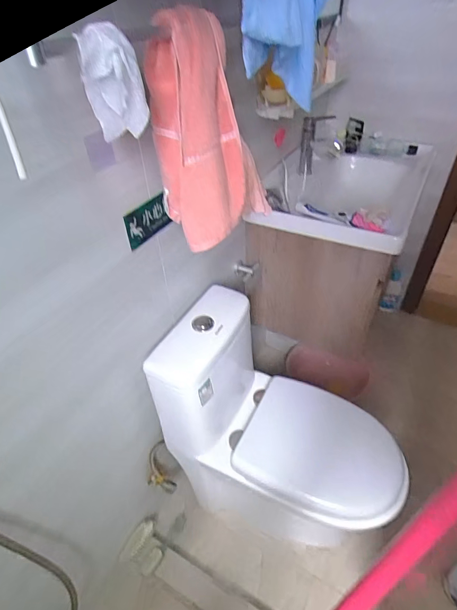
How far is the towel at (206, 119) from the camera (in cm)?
60.7
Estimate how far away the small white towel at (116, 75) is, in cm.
45.3
